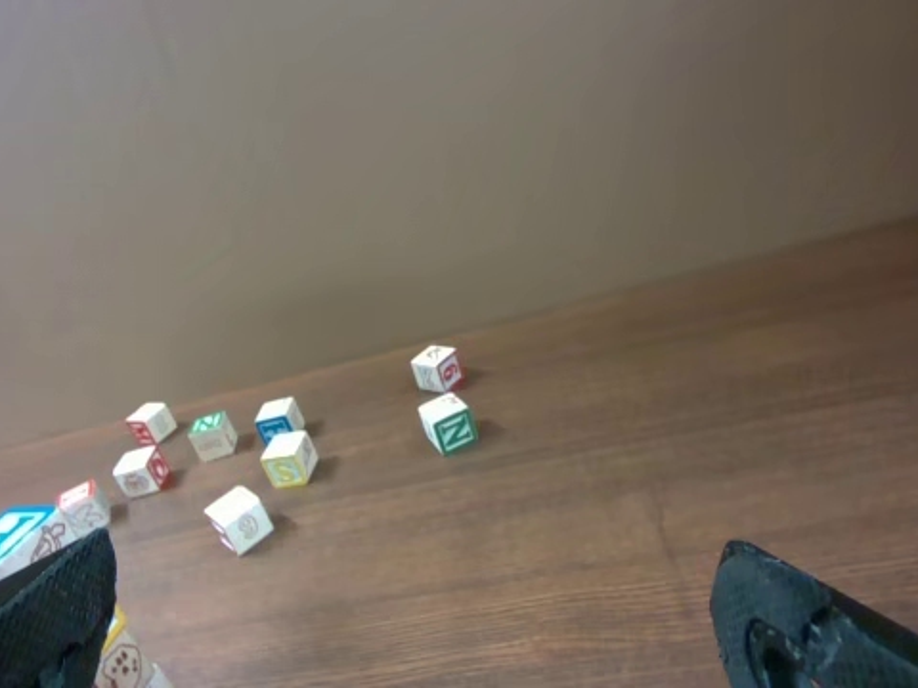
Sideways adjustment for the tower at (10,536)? I'd say 15 cm to the left.
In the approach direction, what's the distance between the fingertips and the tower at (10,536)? The tower at (10,536) is 10 cm ahead.
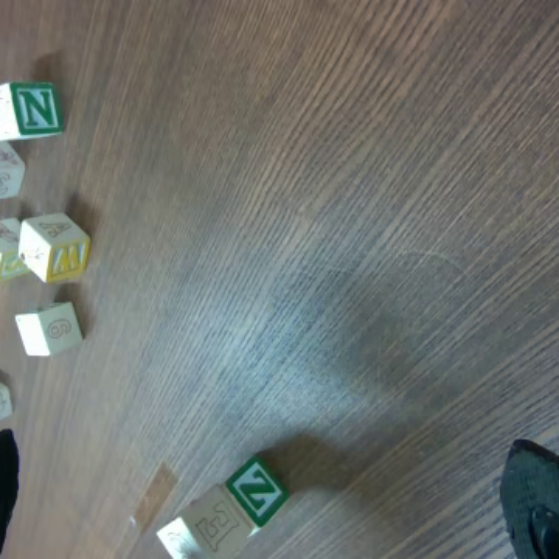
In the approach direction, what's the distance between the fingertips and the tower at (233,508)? The tower at (233,508) is 11 cm ahead.
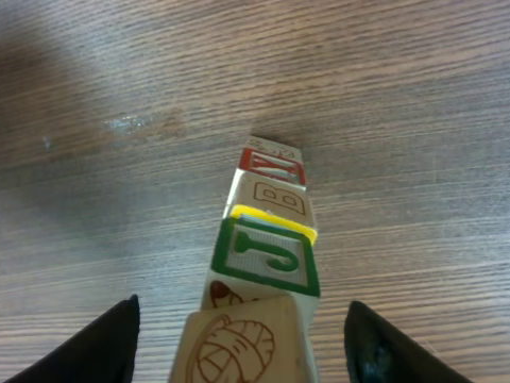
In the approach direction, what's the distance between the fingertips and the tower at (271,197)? The tower at (271,197) is 4 cm ahead.
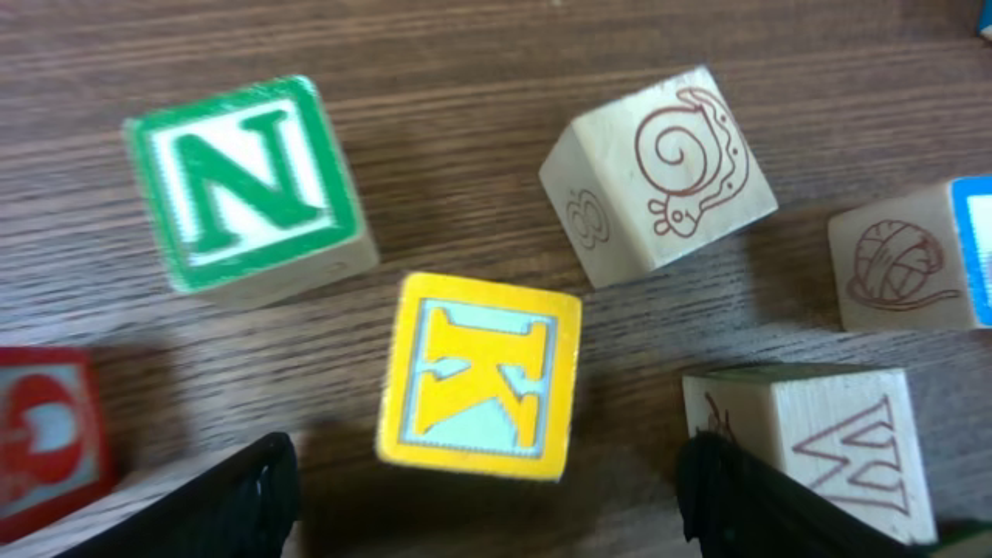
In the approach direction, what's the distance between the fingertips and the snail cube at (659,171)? The snail cube at (659,171) is 2 cm ahead.
